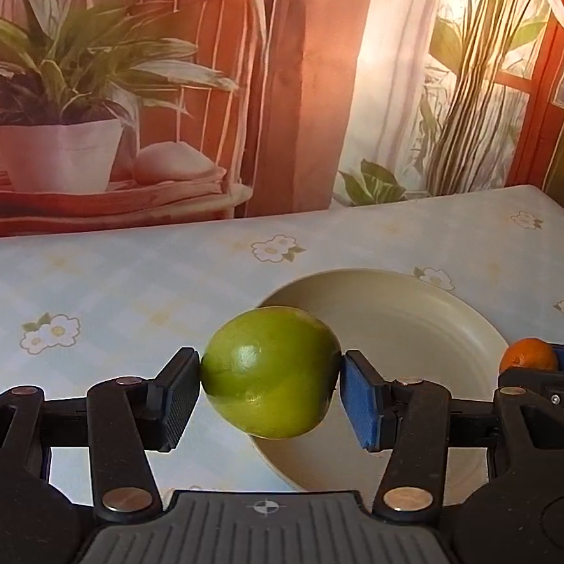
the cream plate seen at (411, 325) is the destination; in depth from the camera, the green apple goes farther
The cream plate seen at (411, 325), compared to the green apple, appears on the right side in the image.
